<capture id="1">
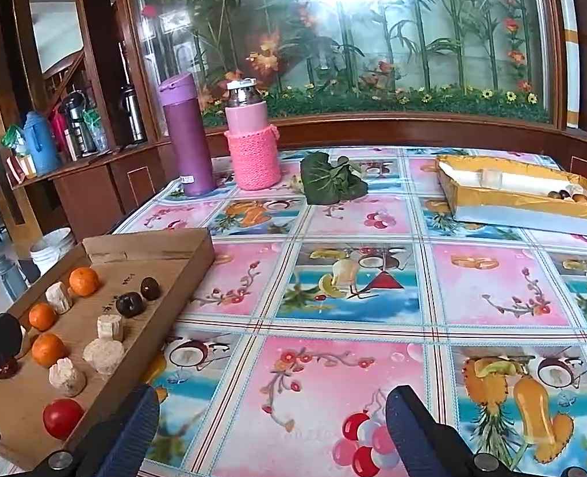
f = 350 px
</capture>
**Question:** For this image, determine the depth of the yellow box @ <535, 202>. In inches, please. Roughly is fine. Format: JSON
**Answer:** {"answer_in": 14}

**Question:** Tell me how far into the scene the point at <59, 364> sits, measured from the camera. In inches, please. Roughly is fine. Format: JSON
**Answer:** {"answer_in": 9}

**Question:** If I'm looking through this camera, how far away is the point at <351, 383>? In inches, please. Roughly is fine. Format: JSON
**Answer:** {"answer_in": 9}

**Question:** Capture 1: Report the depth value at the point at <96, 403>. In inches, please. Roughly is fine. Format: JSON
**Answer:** {"answer_in": 7}

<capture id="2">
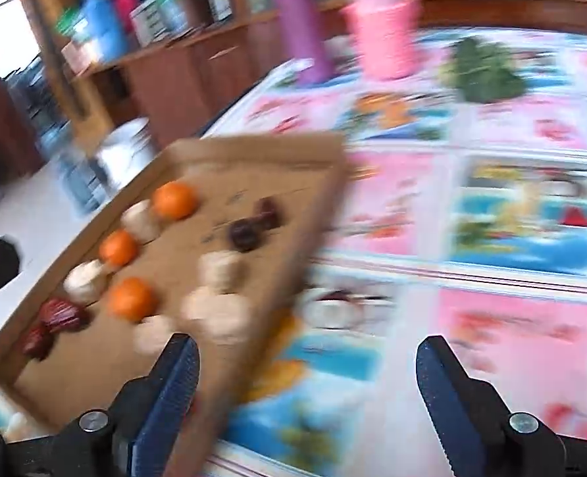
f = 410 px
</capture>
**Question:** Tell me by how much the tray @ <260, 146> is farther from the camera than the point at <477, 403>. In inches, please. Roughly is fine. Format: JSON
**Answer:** {"answer_in": 12}

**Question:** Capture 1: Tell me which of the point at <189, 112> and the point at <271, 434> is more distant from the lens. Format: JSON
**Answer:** {"answer": "point at <189, 112>"}

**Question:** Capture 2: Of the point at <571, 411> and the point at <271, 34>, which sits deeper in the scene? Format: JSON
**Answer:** {"answer": "point at <271, 34>"}

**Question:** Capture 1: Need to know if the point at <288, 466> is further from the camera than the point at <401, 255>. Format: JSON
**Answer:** {"answer": false}

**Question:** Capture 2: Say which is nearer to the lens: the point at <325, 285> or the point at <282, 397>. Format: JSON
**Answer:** {"answer": "point at <282, 397>"}

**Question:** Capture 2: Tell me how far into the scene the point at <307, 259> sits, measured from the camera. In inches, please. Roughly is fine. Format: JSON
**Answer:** {"answer_in": 11}

